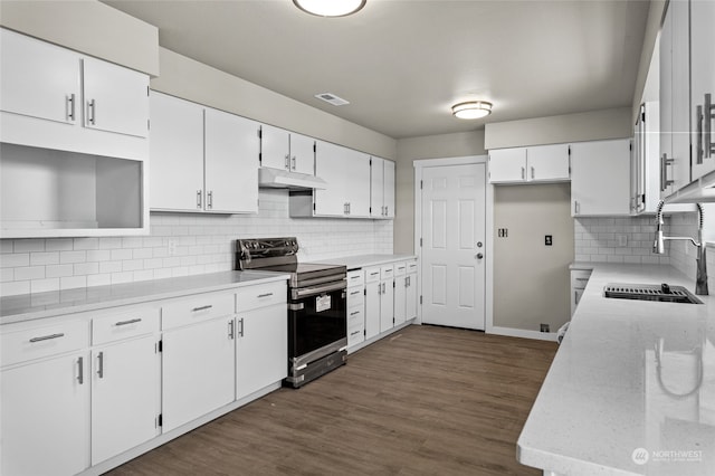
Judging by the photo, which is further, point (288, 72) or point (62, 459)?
point (288, 72)

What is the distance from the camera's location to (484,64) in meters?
3.42

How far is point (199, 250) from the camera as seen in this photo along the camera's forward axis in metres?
3.62

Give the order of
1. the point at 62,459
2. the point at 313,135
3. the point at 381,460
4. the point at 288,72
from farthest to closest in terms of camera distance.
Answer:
the point at 313,135
the point at 288,72
the point at 381,460
the point at 62,459

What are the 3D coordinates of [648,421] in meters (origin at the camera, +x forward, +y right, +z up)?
(0.91, 0.58, -0.37)

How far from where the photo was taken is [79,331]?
224cm

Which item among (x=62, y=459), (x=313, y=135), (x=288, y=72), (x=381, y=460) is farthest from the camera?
(x=313, y=135)

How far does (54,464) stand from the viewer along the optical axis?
7.04 feet

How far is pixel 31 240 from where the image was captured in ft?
8.45

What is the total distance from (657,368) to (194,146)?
9.96 ft

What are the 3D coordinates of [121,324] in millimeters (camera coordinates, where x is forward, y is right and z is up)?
(2434, -1266, -464)

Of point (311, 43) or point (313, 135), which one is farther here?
point (313, 135)

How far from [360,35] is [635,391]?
2564 millimetres

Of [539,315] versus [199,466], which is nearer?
[199,466]

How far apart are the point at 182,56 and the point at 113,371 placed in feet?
7.13

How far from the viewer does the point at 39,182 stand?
2637 mm

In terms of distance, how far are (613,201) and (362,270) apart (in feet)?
8.80

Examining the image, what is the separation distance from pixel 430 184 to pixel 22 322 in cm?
489

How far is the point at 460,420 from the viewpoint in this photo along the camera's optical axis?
3.11 m

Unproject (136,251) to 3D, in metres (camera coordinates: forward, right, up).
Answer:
(3.13, -1.52, -0.10)

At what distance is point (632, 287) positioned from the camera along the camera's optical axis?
117 inches

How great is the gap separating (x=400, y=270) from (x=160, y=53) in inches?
142

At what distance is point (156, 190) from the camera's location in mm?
3051
